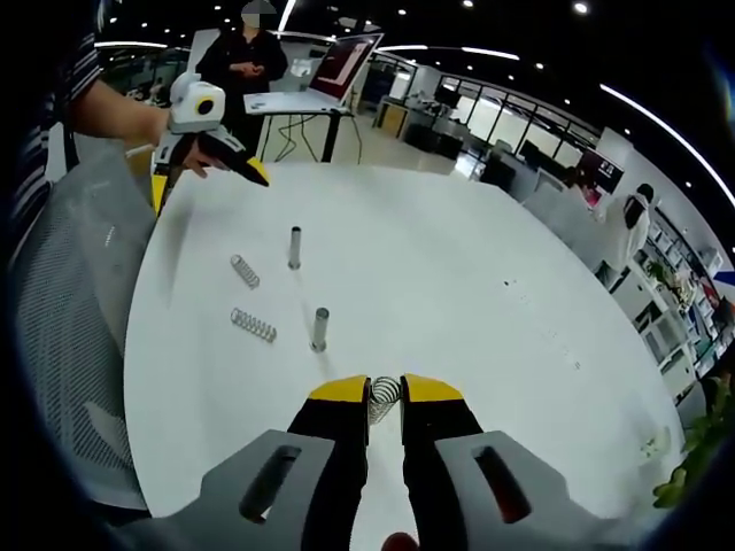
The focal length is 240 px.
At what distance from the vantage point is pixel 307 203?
1.407 ft

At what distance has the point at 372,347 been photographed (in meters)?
0.251

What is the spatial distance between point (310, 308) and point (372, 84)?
227.70 inches

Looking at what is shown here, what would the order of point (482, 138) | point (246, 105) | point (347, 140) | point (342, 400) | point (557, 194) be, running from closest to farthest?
point (342, 400) < point (246, 105) < point (557, 194) < point (347, 140) < point (482, 138)

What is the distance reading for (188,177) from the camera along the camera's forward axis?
407mm

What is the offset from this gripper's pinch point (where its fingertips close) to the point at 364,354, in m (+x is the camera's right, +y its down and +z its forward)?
(-0.017, 0.022, 0.117)

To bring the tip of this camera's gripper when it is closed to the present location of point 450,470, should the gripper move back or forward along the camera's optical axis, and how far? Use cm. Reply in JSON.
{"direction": "back", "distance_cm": 8.3}

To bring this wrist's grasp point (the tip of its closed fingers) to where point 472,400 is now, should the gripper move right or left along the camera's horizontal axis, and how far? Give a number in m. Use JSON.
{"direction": "right", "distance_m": 0.101}

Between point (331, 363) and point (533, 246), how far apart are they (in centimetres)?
66.1

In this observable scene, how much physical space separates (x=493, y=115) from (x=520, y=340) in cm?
592.3

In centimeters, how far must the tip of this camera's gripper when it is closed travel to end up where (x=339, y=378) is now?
10.6

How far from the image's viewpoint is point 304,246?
0.341m

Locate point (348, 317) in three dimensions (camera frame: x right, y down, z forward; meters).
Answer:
(-0.032, 0.050, 0.272)

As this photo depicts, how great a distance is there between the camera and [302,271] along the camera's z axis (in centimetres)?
30.4

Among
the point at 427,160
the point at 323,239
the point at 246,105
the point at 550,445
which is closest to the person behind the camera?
the point at 550,445

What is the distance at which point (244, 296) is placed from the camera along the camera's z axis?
0.250 metres

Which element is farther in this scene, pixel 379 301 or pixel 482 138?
pixel 482 138

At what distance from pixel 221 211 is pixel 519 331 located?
0.531 metres

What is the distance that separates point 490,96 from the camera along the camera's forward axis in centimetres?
411.9

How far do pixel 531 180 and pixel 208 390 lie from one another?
475.2 centimetres

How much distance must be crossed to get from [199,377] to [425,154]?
4906 millimetres

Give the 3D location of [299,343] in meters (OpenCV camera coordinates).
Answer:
(-0.078, 0.071, 0.230)

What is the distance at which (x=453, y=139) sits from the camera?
435.1cm

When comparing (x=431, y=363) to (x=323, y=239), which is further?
(x=323, y=239)

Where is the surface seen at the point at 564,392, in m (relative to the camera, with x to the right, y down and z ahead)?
(0.286, 0.182, 0.256)

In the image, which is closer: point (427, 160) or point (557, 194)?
point (557, 194)

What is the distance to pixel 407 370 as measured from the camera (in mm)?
241
